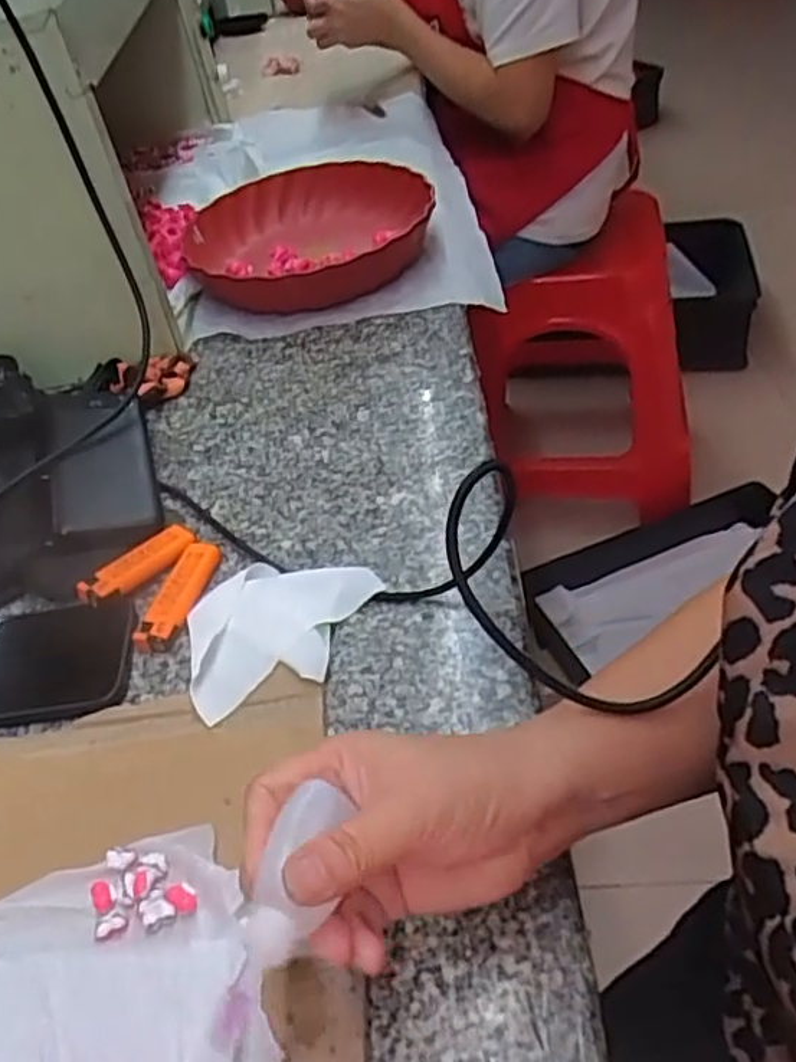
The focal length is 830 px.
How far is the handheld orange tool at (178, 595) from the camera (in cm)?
52.0
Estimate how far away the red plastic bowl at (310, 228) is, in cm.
83.1
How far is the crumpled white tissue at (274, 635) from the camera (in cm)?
48.5
